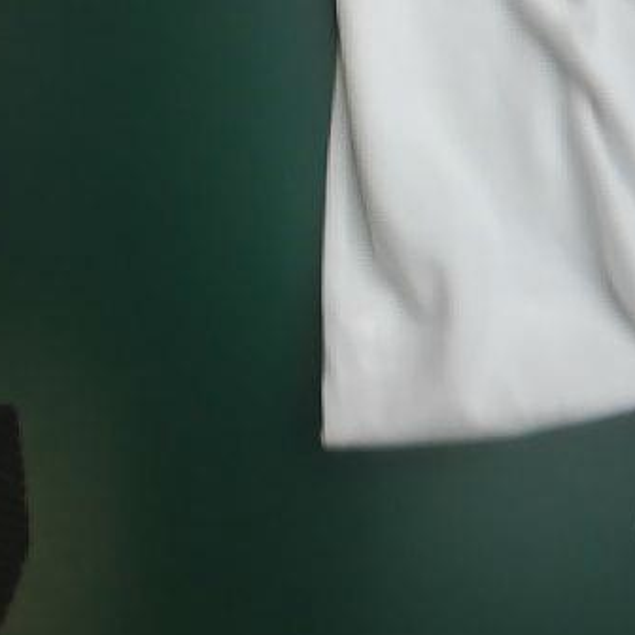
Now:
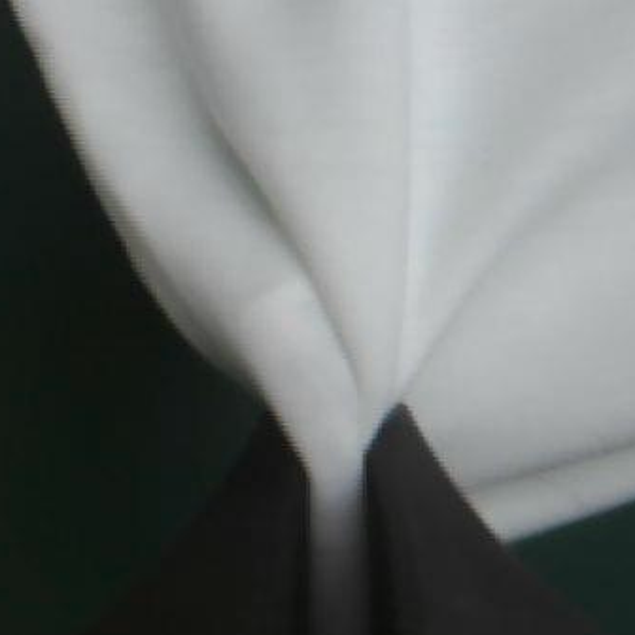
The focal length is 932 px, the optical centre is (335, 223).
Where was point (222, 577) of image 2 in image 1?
on the gripper
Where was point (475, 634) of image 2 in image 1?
on the gripper
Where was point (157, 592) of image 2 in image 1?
on the gripper
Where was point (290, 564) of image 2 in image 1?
on the gripper
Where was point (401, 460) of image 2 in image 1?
on the gripper
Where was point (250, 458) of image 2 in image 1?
on the gripper
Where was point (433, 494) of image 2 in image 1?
on the gripper
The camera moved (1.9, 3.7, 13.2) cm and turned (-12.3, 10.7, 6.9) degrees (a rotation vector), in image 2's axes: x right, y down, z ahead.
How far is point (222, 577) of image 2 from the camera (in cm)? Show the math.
In image 1: it moves with the camera, so can't triangulate
Estimated depth ~ 7.8 cm
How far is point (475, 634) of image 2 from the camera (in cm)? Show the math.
In image 1: it moves with the camera, so can't triangulate
Estimated depth ~ 6.9 cm
